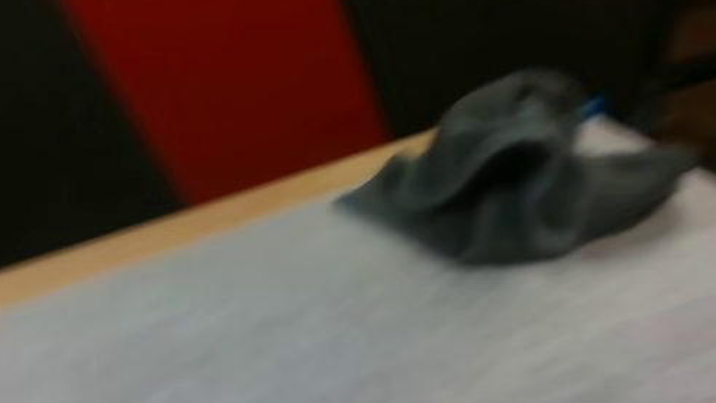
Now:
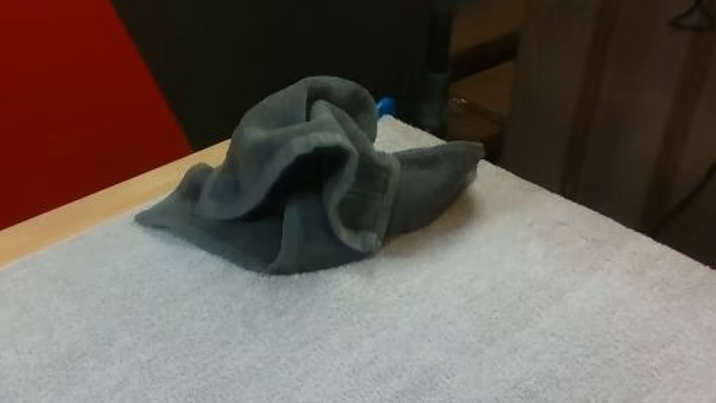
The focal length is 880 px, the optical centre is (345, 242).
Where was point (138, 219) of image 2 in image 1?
[337, 202]
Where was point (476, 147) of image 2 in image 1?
[690, 151]
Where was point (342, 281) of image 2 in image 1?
[533, 278]
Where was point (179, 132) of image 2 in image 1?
[383, 120]
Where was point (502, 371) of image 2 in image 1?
[692, 387]
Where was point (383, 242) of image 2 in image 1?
[578, 243]
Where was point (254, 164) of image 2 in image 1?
[455, 155]
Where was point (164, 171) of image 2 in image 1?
[366, 157]
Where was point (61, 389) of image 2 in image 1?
[259, 347]
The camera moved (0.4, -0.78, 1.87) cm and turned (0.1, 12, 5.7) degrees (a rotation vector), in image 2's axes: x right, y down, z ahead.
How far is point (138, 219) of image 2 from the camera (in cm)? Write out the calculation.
Match in image 1: (337, 202)
Lens distortion: small
Without the rotation = (337, 202) rotated by (-0.1, -12, -5.7) degrees = (146, 213)
Shift in x = 146 - 138 = 8 px, too small to triangulate
Depth by eye: about 70.2 cm
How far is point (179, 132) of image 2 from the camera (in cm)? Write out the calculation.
Match in image 1: (383, 120)
Lens distortion: small
Without the rotation = (383, 120) rotated by (-0.1, -12, -5.7) degrees = (185, 126)
Shift in x = 185 - 179 = 6 px, too small to triangulate
Depth by eye: about 130.1 cm
